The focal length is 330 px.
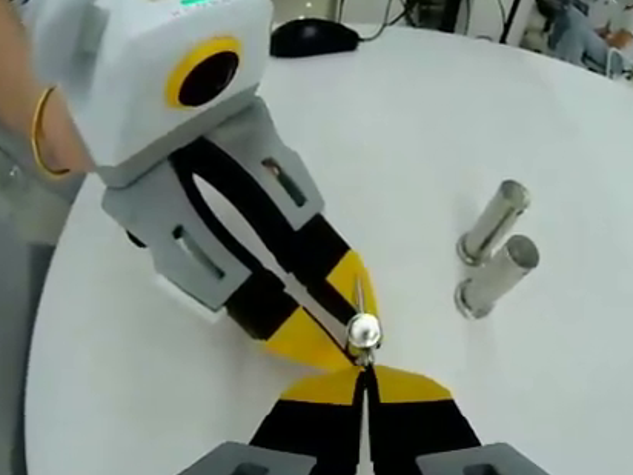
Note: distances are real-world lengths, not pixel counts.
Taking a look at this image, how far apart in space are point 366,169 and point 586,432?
0.840ft

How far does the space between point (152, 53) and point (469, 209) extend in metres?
0.223

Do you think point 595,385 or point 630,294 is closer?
point 595,385

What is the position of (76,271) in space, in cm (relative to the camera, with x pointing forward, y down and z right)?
(20.3, 2.8, -18.9)

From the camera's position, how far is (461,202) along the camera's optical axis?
0.226m

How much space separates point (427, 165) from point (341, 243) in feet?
0.457

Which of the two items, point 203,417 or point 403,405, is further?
point 203,417

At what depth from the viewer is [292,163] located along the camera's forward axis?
14.6 centimetres

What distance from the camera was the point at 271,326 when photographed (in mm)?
123

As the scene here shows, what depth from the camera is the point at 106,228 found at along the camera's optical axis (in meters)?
0.222

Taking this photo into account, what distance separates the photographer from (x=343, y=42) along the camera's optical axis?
13.17 inches

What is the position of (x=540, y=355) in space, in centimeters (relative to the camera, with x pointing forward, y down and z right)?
(16.3, 7.9, 14.0)

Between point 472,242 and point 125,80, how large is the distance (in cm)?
19.9

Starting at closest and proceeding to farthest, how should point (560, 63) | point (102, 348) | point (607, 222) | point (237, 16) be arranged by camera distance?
point (237, 16)
point (102, 348)
point (607, 222)
point (560, 63)

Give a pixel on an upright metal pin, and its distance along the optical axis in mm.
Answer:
(364, 334), 118 mm

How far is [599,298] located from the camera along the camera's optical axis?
0.177m

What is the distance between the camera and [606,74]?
1.176m

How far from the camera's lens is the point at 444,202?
0.744 feet
